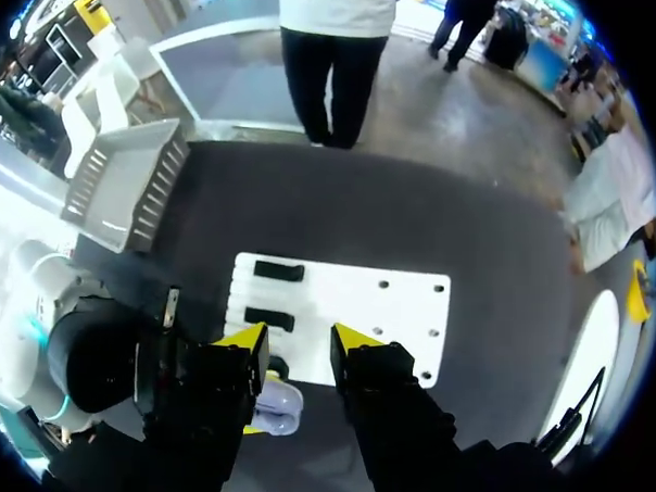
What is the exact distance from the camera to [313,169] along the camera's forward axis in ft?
1.086

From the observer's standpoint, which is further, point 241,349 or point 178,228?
point 178,228

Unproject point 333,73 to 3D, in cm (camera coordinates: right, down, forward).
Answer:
(3.5, -60.7, 64.4)

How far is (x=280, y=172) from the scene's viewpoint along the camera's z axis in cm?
33.1

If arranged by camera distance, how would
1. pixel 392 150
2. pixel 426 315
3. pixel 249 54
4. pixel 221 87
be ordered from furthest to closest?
pixel 249 54
pixel 221 87
pixel 392 150
pixel 426 315

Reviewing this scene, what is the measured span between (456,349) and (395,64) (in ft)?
6.463

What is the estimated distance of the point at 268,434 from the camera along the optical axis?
23.8cm

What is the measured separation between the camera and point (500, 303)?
10.93 inches

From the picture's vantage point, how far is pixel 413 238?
304mm

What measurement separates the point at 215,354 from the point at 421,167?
36.4 cm

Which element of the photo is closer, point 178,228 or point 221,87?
point 178,228

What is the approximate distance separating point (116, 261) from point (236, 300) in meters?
0.277

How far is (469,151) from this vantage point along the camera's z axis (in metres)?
1.162

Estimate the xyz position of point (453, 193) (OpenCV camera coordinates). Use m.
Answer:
(0.201, -0.081, 0.321)

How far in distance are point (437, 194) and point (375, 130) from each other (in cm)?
105.2

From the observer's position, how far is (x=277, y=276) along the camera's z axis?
269mm

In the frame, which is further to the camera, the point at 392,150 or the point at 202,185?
the point at 392,150

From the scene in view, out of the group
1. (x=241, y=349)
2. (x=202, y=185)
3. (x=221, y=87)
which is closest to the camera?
(x=241, y=349)

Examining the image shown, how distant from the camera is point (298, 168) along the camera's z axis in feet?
1.089

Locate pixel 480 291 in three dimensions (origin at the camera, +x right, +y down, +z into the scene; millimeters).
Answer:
(229, 68, 284)

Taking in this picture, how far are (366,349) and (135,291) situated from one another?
15.55 inches

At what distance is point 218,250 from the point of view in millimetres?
301

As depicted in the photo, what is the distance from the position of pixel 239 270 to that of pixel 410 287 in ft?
0.737
